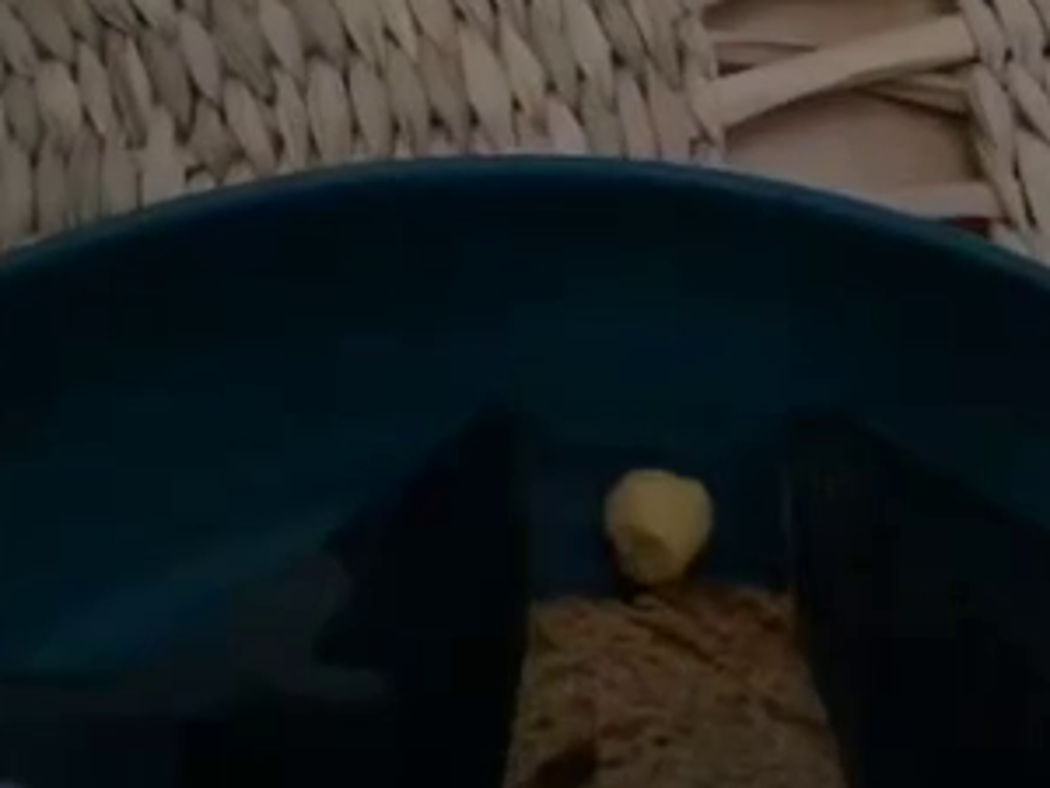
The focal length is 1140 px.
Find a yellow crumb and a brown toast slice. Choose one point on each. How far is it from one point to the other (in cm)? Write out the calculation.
Yellow crumb: at (659, 520), depth ≈ 10.0 cm
Brown toast slice: at (652, 758), depth ≈ 9.6 cm
Difference across the image ≈ 1.9 cm
Depth difference = 10.0 − 9.6 = 0.4 cm
Straight-line distance = √(difference across the image² + depth difference²) = √(1.9² + 0.4²) = 1.9 cm
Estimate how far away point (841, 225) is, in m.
0.093
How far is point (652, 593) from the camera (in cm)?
10.3
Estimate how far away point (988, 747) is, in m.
0.066
